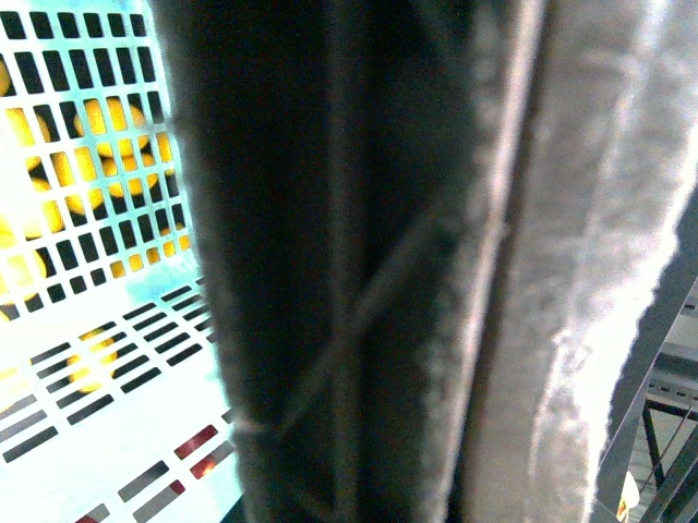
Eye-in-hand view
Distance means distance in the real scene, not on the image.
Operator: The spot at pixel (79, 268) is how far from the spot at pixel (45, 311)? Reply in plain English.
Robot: Around 3.2 cm, point to point.
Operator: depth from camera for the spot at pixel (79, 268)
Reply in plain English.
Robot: I'd say 28.1 cm.
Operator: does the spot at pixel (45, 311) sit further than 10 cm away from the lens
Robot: Yes.
